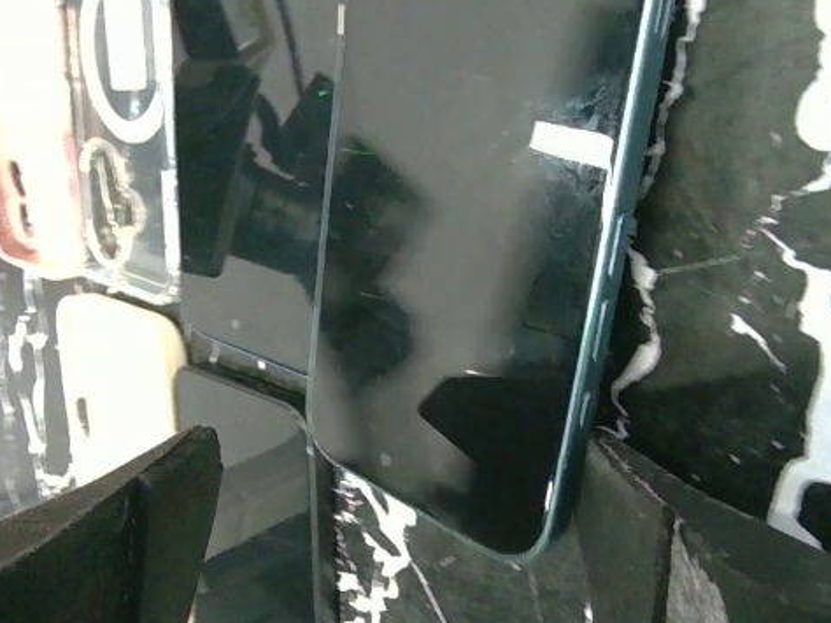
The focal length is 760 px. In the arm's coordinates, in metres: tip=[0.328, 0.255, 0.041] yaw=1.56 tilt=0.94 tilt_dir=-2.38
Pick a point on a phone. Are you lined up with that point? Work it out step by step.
Phone: pixel (505, 21)
Spot straight below the gripper: (450, 423)
Offset right in the picture ≈ 0.012 m
Offset up in the picture ≈ 0.078 m
Picture right, in the arm's axes = (cos(yaw), sin(yaw)) = (cos(1.56), sin(1.56)) = (0.011, 1.000)
Picture up, in the arm's axes = (-sin(yaw), cos(yaw)) = (-1.000, 0.011)
Move = offset right × picture right + offset up × picture up = 0.012 × (0.011, 1.000) + 0.078 × (-1.000, 0.011) = (-0.078, 0.013) m
Target = tip + move = (0.328, 0.255) + (-0.078, 0.013) = (0.250, 0.268) m
Length of the move = √((-0.078)² + 0.013²) = 0.079 m
Lined up (within 0.02 m)? 0.079 ≥ 0.02, so no
